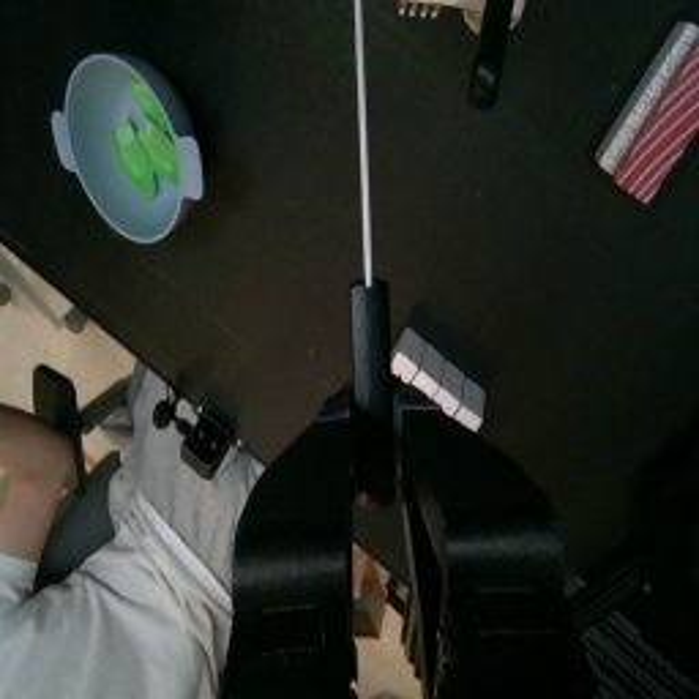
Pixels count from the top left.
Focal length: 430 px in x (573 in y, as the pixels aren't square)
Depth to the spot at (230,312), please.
Approximately 463 mm

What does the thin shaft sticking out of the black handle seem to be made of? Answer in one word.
Metal

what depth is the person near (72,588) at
Approximately 779 mm

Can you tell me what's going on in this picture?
A black gripper holds a tool with a dark handle and thin metal shaft over a dark table with a bowl of green objects and a few other items, while a person sits nearby.

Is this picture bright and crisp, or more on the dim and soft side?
It is rather dim and slightly soft, with dark shadows over much of the scene.

